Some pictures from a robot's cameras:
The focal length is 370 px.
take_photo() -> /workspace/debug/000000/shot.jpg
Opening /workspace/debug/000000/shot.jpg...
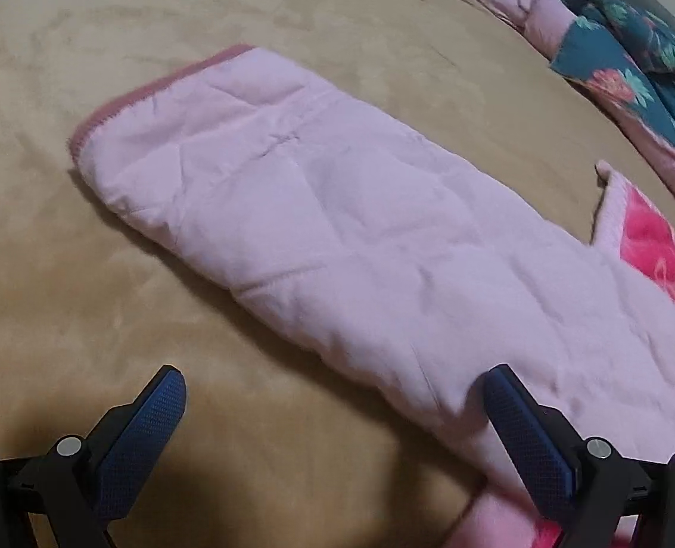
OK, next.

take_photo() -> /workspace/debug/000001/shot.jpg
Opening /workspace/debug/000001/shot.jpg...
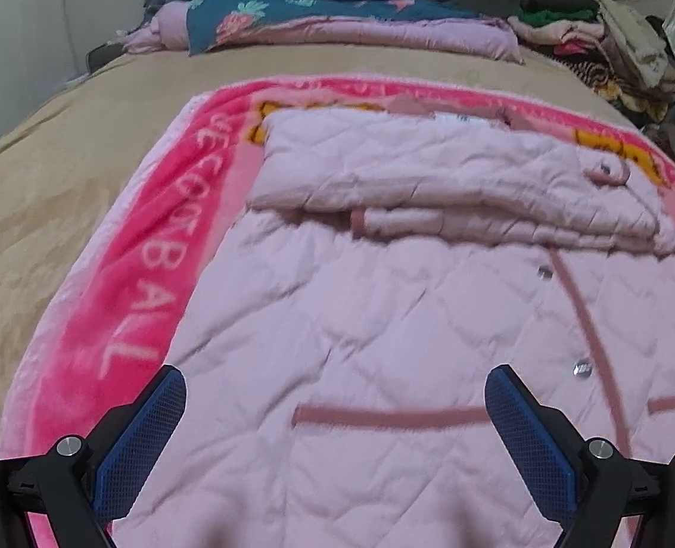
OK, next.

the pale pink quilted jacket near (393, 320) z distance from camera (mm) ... 234
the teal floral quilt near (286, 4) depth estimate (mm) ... 1010
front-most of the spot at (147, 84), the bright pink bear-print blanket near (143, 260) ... bright pink bear-print blanket near (143, 260)
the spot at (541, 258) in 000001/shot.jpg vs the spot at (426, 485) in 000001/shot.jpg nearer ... spot at (426, 485) in 000001/shot.jpg
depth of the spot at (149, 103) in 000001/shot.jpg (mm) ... 682
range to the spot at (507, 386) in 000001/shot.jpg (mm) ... 94
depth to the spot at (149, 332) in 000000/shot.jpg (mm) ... 128
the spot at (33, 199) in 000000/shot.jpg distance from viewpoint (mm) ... 134
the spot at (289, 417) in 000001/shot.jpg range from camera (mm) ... 185
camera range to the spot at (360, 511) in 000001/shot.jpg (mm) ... 148
